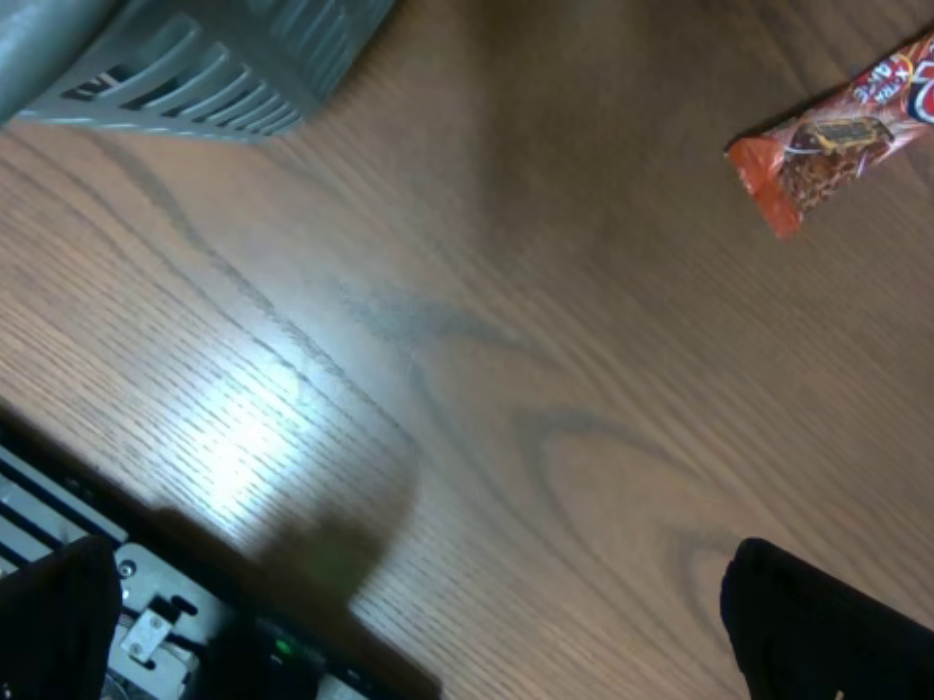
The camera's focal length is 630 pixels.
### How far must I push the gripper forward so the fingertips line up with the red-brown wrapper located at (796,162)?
Roughly 9.6 in.

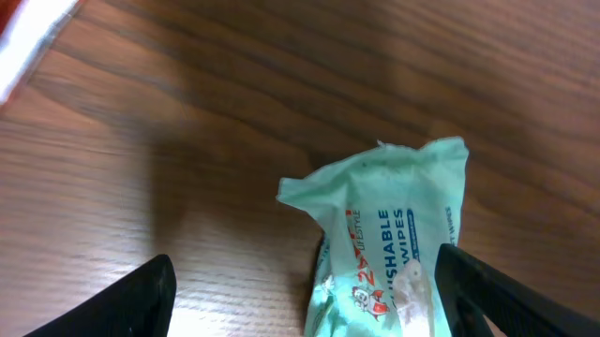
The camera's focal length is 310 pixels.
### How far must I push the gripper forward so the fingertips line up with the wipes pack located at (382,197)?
Roughly 1.2 in.

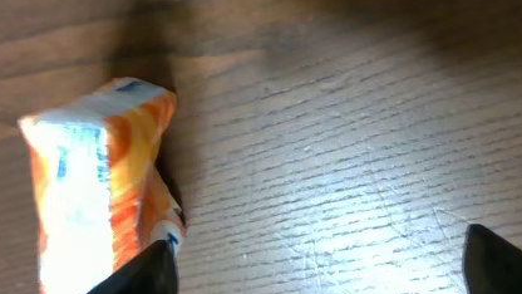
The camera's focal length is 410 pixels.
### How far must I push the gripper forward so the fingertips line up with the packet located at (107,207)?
Roughly 0.7 in.

